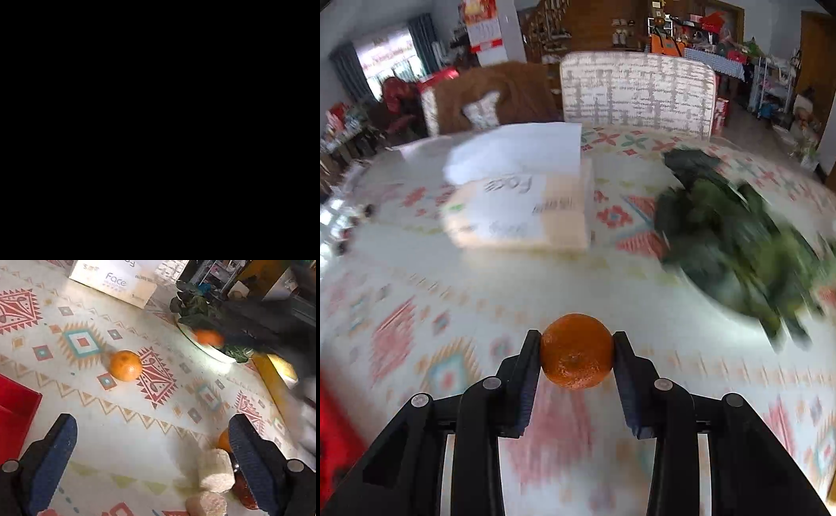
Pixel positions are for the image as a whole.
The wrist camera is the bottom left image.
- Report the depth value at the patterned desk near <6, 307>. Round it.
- 21 centimeters
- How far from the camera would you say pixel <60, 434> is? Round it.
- 10 centimeters
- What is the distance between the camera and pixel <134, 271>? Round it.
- 35 centimeters
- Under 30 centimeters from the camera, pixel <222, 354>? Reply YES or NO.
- NO
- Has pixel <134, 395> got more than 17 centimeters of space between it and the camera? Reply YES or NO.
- YES
